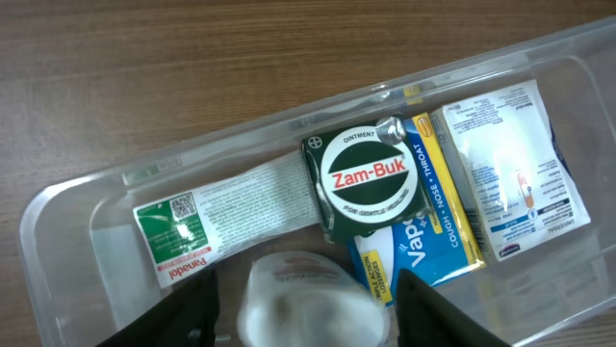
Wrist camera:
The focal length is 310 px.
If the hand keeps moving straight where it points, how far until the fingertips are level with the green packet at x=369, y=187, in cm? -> Around 8.1 cm forward.
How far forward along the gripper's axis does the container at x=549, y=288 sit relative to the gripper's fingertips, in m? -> The container at x=549, y=288 is 0.114 m ahead.
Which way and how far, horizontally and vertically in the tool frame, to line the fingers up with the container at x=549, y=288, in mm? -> You'd move 195 mm right and 121 mm down.
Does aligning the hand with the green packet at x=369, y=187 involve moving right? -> Yes
